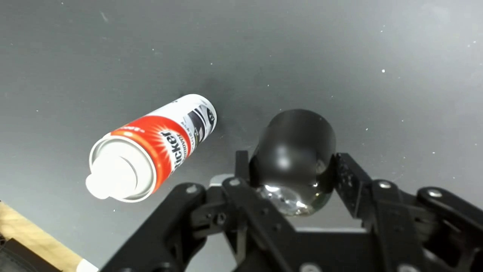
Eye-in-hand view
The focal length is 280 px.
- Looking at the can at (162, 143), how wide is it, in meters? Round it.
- 0.05 m.
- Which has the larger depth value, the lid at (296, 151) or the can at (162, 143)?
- The can.
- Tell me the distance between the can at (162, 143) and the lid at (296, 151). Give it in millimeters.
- 103 mm.
